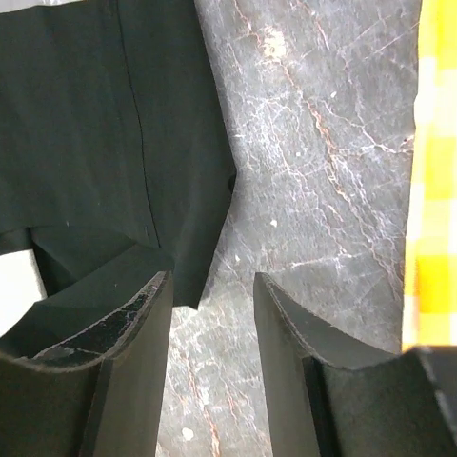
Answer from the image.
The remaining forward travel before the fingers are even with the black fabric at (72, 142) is 3.1 inches.
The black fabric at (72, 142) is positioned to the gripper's left.
